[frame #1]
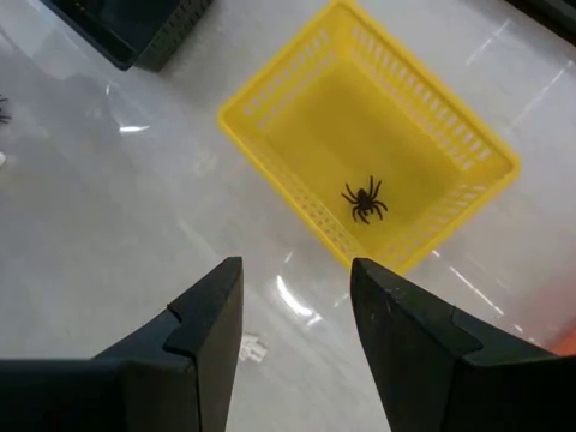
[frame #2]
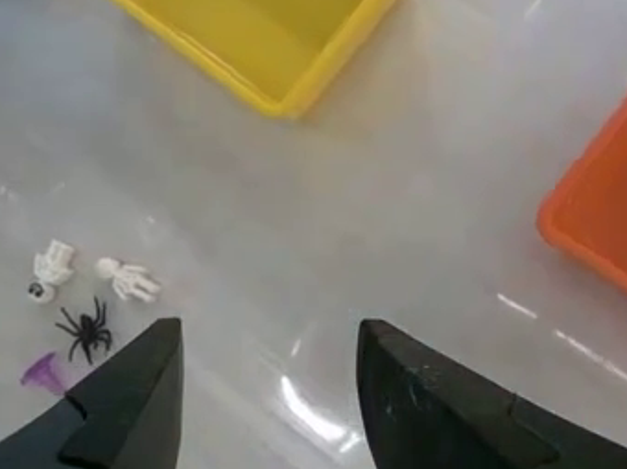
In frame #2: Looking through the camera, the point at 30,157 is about 32.0 cm away.
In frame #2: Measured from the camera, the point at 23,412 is 29.9 cm away.
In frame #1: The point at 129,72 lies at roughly 32.9 cm from the camera.
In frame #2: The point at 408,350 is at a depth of 9.5 cm.
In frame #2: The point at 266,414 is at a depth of 28.0 cm.
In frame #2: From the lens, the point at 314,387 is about 27.8 cm away.
